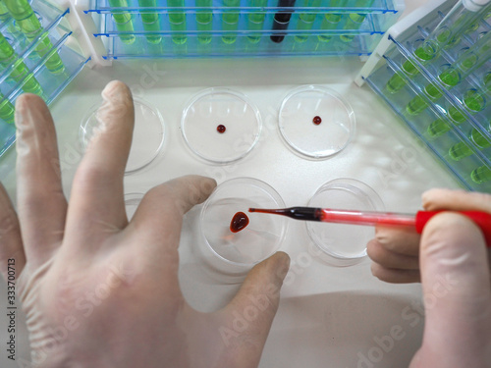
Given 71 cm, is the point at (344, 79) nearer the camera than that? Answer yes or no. yes
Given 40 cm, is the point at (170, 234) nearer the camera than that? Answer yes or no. yes
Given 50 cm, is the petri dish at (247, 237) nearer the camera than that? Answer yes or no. yes
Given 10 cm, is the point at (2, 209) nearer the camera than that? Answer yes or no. no
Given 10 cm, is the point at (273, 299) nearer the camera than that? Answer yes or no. no
